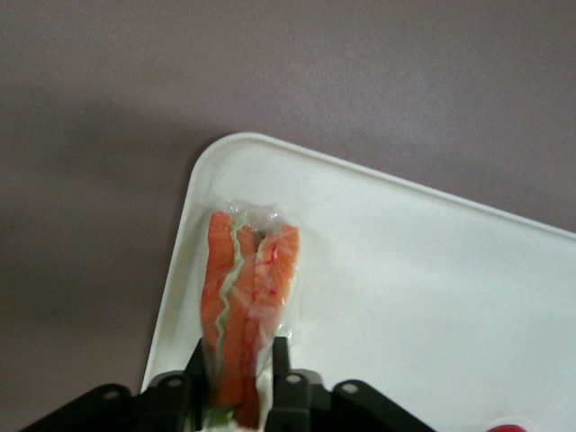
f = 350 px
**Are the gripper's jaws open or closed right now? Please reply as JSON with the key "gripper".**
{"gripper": "open"}

**How much distance separates the camera from the tray @ 431,269, in m? Digits only.**
0.234

**How far away from the viewer does the surface at 550,121 sit, in m? Digits only.**
0.218

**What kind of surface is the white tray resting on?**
It is resting on a plain greyish-brown surface.

**What's the z-distance of the sandwich @ 247,305 from the camera, in m? Digits only.**
0.152

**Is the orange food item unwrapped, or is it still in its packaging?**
still wrapped in clear plastic

